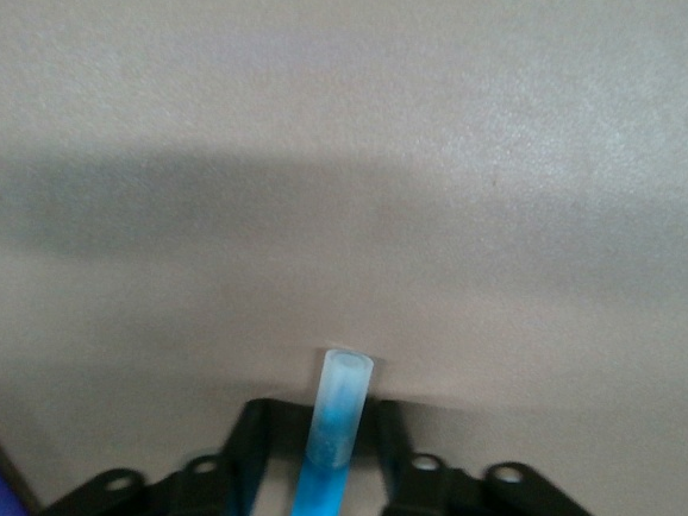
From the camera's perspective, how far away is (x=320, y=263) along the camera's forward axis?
14.2 cm

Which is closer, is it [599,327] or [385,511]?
[385,511]

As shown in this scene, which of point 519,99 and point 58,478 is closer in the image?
point 519,99

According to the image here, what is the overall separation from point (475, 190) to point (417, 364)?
0.06 m

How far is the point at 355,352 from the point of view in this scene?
14.7cm

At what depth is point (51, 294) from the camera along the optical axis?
5.82 inches

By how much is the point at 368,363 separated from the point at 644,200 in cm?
9.6

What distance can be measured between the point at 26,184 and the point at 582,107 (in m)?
0.17

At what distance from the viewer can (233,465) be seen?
122 millimetres

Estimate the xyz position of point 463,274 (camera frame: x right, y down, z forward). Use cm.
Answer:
(3.7, 0.5, 14.0)

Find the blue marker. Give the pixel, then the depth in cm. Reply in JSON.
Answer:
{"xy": [336, 426], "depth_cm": 14.0}

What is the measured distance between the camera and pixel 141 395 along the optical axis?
0.15 meters

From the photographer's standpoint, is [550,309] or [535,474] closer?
[535,474]

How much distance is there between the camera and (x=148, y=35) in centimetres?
13.1

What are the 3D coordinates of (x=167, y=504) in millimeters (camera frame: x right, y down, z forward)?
(-41, 57, 107)

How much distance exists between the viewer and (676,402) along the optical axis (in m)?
0.14

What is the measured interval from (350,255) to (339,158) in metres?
0.03

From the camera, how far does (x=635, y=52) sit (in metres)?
0.13
